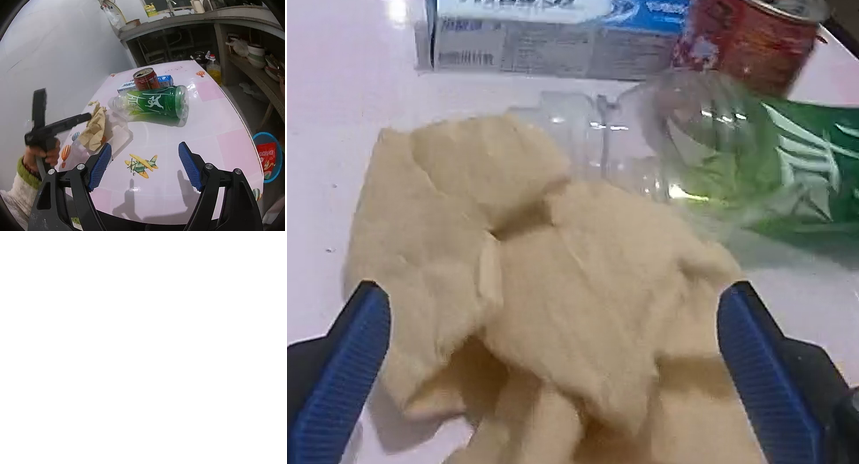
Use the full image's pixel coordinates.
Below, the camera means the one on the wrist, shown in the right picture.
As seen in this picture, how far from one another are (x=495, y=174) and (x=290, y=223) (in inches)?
3.90

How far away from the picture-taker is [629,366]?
132 mm

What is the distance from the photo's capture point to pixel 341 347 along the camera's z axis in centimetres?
9.1

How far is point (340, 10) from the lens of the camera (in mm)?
281

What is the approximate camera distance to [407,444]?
161mm

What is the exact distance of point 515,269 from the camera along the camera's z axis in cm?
14.9

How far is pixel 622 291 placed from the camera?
0.466 feet

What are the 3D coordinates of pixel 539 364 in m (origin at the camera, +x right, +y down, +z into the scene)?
(-0.008, 0.034, 0.137)

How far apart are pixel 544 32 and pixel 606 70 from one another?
0.04 meters

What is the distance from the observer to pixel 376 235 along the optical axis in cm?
15.9

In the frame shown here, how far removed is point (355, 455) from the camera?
6.05 inches

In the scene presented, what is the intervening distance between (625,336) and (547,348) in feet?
0.07

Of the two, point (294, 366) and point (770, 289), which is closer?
point (294, 366)

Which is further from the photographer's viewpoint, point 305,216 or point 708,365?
point 305,216

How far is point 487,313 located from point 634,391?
4.3 cm

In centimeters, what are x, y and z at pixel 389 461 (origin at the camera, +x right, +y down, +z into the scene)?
(-5.7, 7.5, 15.6)

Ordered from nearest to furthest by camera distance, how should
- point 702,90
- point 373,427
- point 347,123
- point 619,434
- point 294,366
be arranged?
point 294,366 < point 619,434 < point 373,427 < point 702,90 < point 347,123
